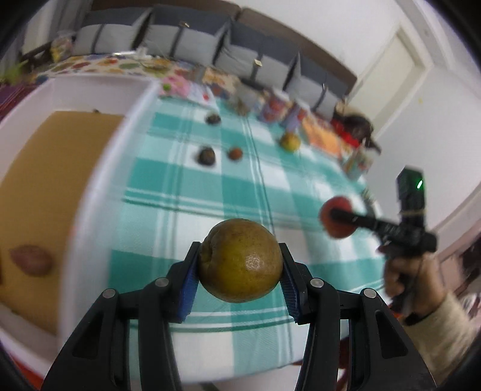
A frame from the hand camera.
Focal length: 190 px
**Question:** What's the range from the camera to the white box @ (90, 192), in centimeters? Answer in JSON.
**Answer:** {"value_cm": 13.2}

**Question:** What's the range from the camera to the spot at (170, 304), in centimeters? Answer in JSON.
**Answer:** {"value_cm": 6.6}

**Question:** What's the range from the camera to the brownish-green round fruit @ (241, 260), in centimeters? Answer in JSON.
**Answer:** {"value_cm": 8.5}

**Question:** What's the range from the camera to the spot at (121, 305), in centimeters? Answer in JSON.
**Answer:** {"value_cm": 6.0}

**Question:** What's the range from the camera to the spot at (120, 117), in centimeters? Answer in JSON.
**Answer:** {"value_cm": 33.6}

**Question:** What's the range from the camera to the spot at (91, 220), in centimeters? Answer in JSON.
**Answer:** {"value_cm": 12.1}

